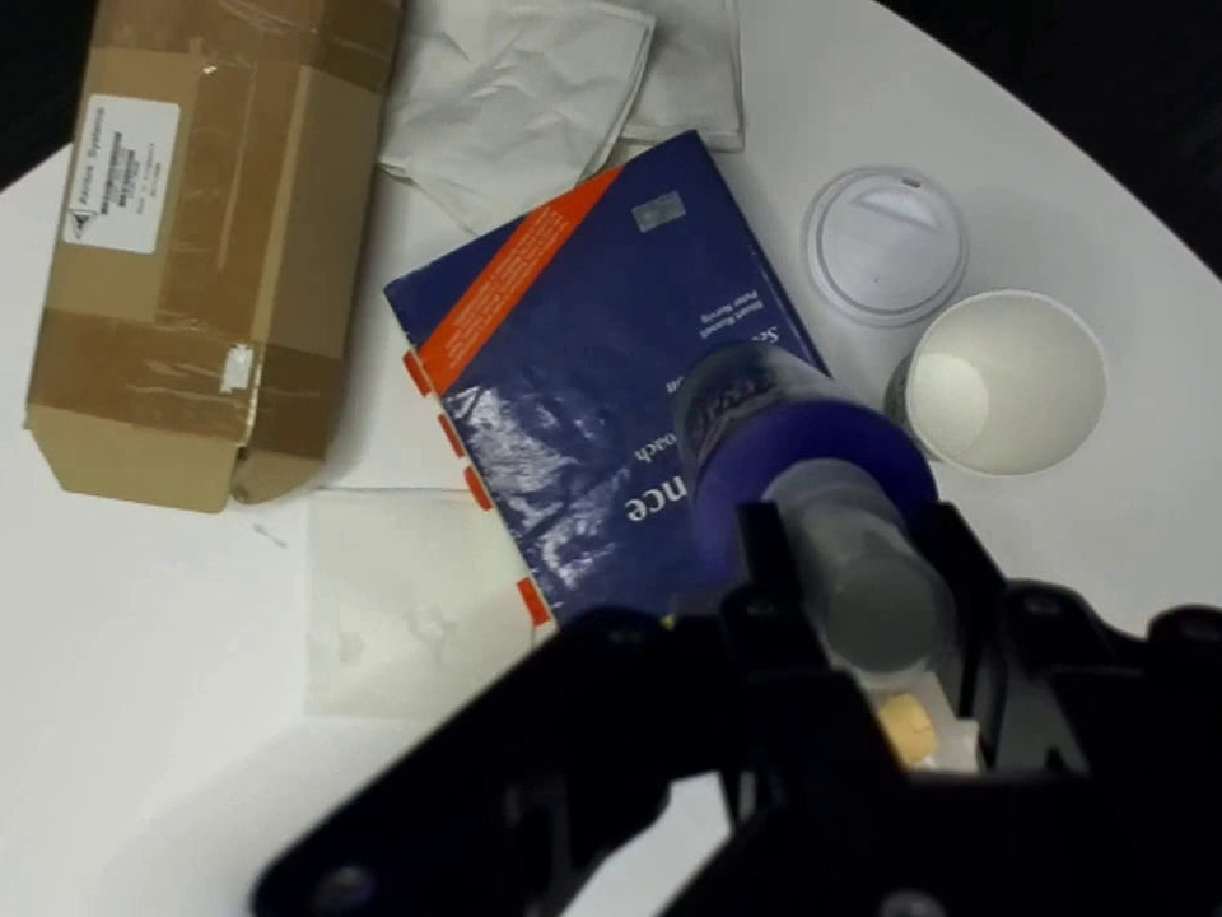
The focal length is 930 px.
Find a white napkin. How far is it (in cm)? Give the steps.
Position in the image: (521, 68)
Endpoints: (395, 83), (617, 134)
Span in pixels = √((617 − 395)² + (134 − 83)²) = 228 px
Real span ≈ 12.9 cm
Distance = focal length × real span ÷ span in pixels = 930 × 12.9 ÷ 228 = 52.6 cm
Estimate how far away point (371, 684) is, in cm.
51.3
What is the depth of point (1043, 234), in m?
0.527
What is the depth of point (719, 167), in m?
0.491
